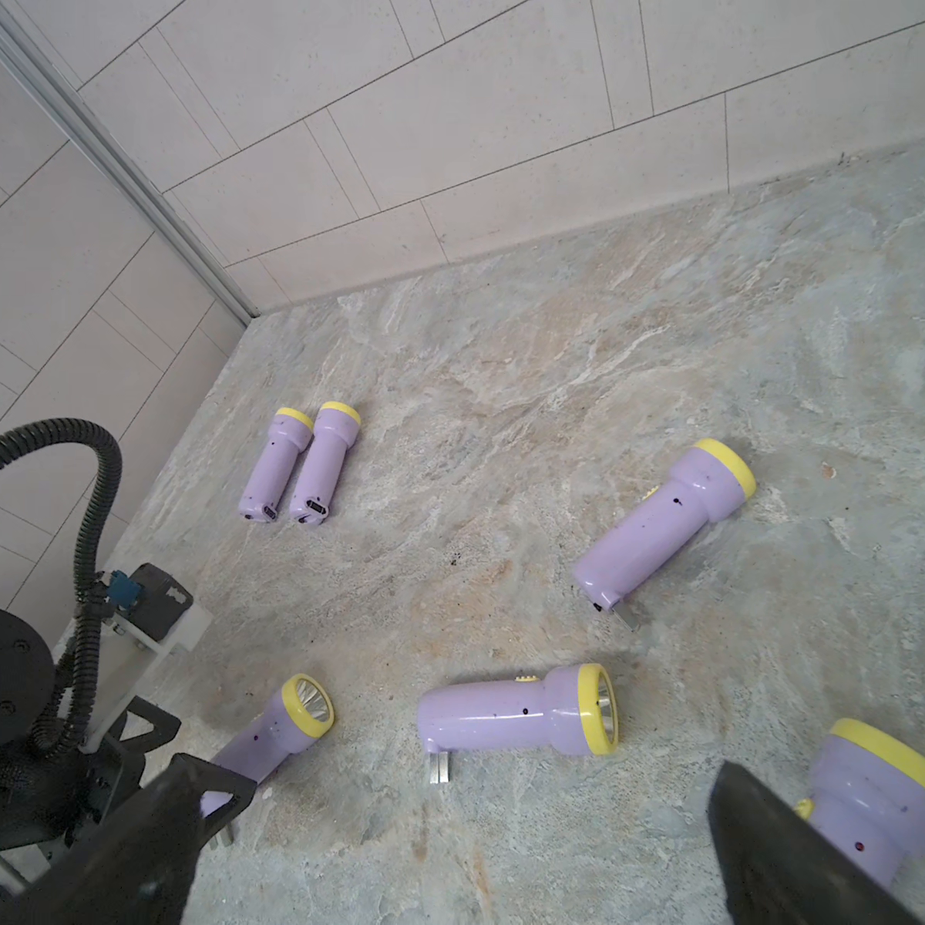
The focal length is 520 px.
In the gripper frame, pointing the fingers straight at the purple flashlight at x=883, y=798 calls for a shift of 18.0 centimetres right and 11.3 centimetres down.
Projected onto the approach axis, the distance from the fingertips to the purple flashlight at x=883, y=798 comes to 7.8 centimetres.
